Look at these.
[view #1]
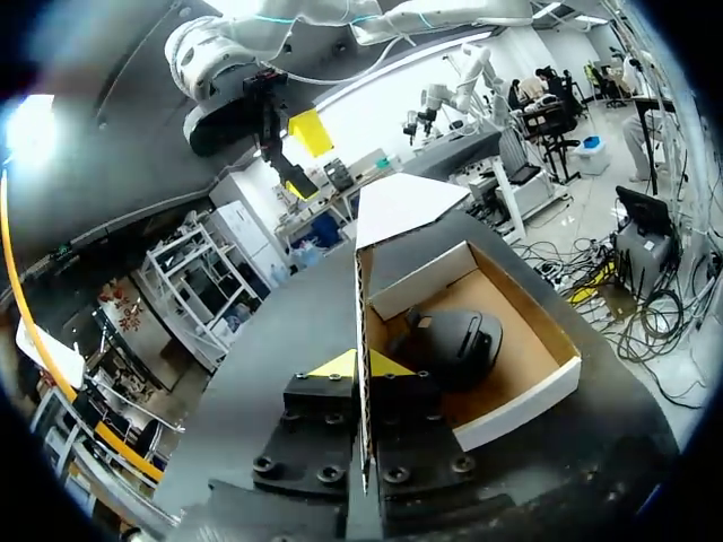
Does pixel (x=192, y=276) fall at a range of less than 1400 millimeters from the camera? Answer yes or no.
No
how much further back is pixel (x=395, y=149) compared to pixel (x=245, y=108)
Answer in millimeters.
4229 millimeters
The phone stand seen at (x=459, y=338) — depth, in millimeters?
171 millimeters
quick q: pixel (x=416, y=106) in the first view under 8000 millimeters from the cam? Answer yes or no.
Yes
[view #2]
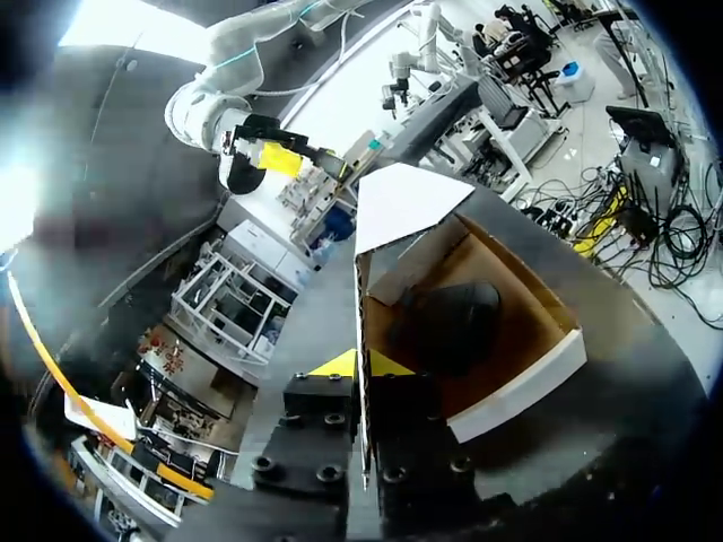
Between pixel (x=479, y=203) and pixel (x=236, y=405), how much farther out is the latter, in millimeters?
2674 millimeters
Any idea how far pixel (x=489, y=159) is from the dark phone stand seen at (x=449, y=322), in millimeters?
2025 millimeters
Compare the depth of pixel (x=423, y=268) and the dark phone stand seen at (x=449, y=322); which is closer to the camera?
The dark phone stand seen at (x=449, y=322)
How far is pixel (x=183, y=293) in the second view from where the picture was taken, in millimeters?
2469 millimeters
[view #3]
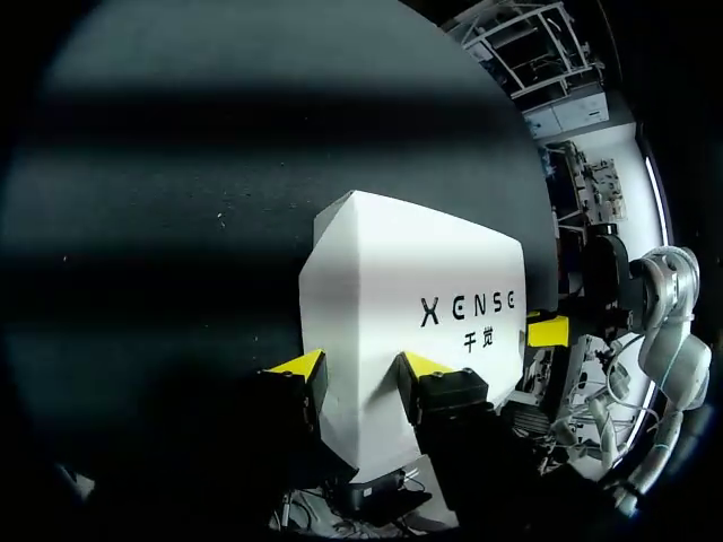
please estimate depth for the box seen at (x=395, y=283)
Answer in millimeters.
105 millimeters
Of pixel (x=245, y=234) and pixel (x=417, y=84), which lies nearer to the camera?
Pixel (x=245, y=234)
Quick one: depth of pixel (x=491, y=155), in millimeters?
283 millimeters
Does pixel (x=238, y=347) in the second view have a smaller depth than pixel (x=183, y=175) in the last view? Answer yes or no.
No
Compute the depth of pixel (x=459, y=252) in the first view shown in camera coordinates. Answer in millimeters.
251 millimeters
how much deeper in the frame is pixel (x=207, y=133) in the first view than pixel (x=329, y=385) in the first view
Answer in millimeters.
94 millimeters
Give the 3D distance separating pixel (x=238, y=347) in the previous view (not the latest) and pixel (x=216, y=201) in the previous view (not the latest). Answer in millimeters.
3484 millimeters
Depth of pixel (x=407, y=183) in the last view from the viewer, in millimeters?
174 millimeters
